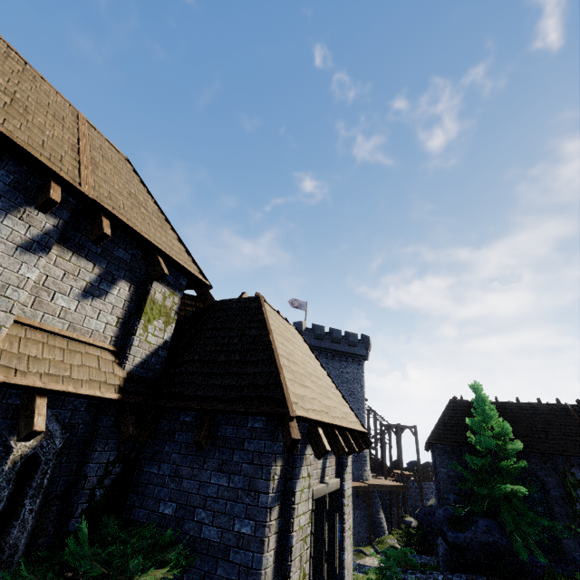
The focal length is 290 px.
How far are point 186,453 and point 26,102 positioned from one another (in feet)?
22.5

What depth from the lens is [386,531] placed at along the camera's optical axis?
30.6 meters

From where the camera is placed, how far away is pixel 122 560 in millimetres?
3670

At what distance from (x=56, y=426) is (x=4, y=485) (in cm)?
83

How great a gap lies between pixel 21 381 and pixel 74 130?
5.25 meters

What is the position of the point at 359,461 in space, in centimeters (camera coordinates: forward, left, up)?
(3369, -805, -1995)

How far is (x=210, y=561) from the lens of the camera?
14.9ft

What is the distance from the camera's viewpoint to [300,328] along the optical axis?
36.5 m

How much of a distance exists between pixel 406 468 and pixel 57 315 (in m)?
51.3

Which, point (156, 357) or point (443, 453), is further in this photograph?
point (443, 453)

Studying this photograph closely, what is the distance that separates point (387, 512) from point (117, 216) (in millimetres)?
43140

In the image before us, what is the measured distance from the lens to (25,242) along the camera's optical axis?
4.30m

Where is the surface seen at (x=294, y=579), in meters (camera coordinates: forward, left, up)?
(4.69, -0.08, -4.68)

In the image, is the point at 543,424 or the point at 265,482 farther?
the point at 543,424

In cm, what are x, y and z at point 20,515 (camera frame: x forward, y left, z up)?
(399, 371, -310)

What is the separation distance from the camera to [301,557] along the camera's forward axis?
4992mm

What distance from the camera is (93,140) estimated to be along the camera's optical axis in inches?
266

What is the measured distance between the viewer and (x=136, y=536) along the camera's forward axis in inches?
173

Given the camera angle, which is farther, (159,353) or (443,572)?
(443,572)

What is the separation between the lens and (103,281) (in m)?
5.56

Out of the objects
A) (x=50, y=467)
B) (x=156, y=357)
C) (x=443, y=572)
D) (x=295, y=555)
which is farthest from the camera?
(x=443, y=572)

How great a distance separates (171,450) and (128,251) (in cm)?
412

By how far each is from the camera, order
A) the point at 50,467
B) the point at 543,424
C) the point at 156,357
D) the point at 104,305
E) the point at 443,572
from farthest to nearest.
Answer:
the point at 543,424
the point at 443,572
the point at 156,357
the point at 104,305
the point at 50,467
